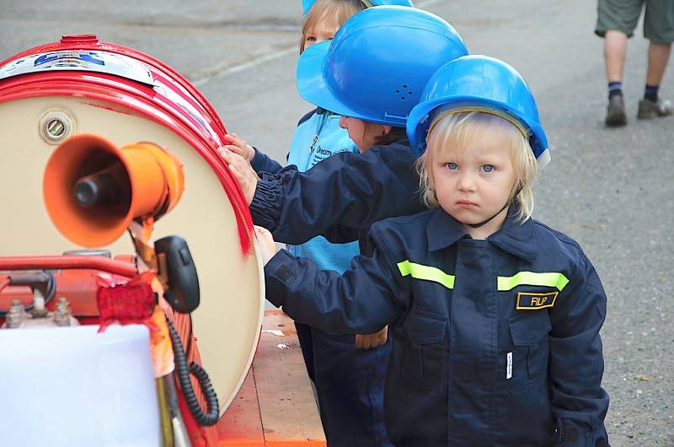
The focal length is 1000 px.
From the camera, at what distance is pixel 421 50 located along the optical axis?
8.45 ft

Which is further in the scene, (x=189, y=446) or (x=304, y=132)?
(x=304, y=132)

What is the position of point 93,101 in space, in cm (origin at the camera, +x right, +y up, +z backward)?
(-51, 25, -209)

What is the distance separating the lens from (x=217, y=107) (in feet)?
25.5

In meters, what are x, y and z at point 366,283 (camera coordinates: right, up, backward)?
(0.07, -0.14, -2.29)

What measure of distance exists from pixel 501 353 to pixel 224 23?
9.89 meters

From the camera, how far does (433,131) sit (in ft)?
7.51

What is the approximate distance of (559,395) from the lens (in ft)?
7.55

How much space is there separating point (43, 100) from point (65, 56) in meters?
0.27

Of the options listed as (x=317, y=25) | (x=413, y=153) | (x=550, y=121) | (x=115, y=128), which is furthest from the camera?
(x=550, y=121)

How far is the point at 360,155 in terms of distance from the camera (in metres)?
2.54

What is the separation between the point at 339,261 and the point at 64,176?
1628 millimetres

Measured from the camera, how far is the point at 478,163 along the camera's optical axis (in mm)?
2232

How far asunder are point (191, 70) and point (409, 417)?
7.04 meters

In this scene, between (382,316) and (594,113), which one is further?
(594,113)

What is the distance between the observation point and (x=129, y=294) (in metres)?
1.59

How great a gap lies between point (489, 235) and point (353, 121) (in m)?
0.59

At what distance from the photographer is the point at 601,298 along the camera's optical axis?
2.33 metres

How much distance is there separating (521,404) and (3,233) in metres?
1.20

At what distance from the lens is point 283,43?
10398 mm

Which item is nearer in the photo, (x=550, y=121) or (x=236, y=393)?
(x=236, y=393)

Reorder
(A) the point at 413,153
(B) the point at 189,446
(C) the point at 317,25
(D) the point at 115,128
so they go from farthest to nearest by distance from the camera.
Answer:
(C) the point at 317,25, (A) the point at 413,153, (D) the point at 115,128, (B) the point at 189,446

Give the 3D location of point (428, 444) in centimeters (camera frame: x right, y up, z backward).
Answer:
(21, -51, -233)
